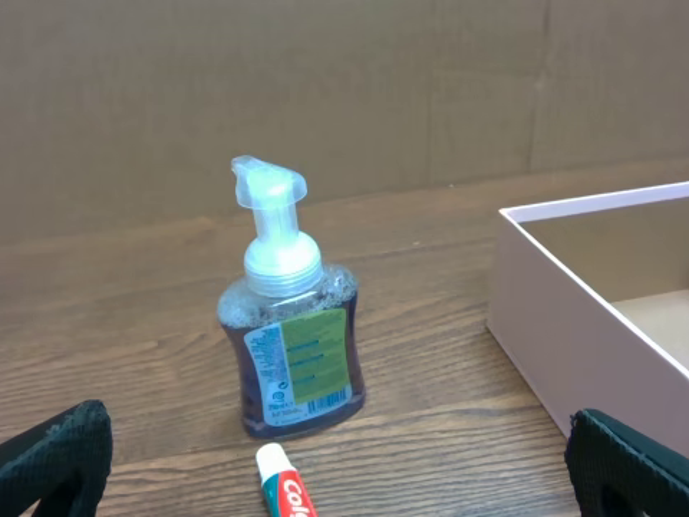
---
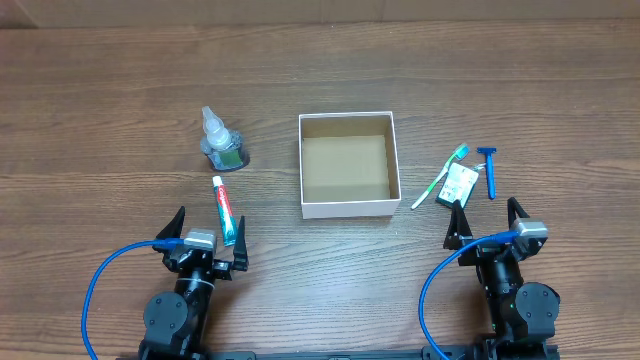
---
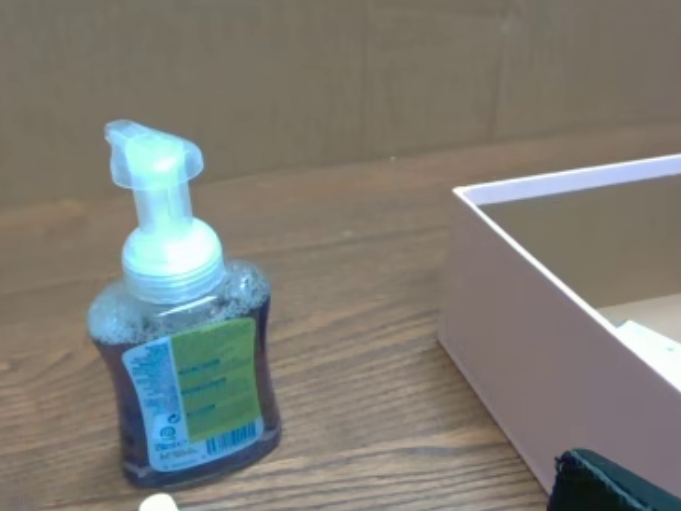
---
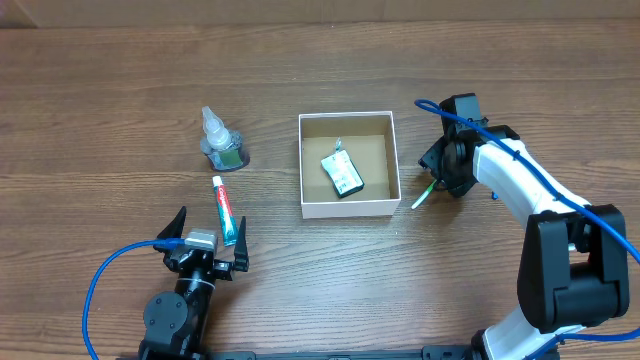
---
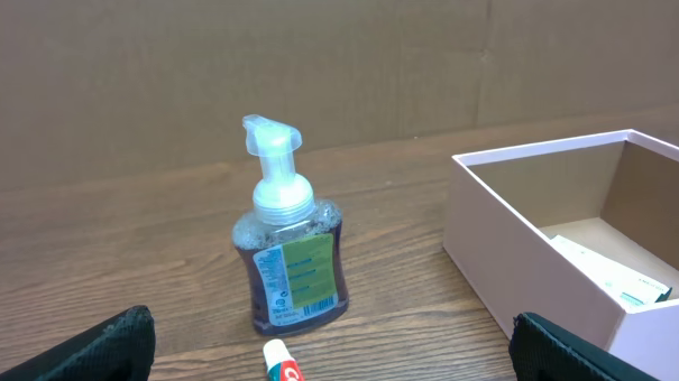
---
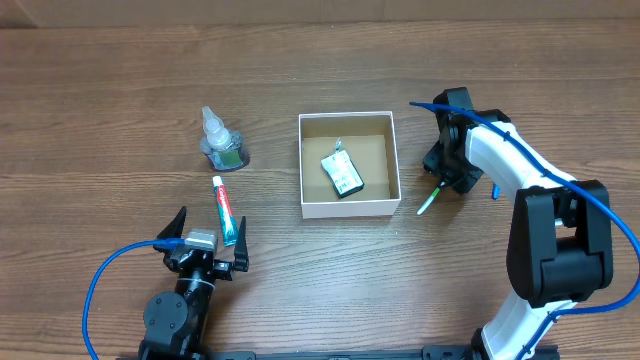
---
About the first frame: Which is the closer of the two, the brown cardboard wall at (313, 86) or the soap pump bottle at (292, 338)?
The soap pump bottle.
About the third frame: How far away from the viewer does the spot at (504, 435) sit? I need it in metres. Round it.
Approximately 0.33 meters.
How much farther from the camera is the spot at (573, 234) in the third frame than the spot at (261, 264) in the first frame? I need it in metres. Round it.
0.13 meters.
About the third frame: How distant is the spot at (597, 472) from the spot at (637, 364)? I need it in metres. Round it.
Approximately 0.15 meters.
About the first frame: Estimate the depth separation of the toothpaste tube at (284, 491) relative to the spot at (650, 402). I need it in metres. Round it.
Approximately 0.04 meters.
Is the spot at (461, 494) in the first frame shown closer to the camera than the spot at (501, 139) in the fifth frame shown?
Yes.
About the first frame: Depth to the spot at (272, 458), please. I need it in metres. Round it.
Approximately 0.26 meters.
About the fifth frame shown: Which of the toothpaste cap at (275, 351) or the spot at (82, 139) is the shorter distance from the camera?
The toothpaste cap at (275, 351).
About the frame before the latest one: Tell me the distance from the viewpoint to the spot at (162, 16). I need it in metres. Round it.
Approximately 0.49 meters.
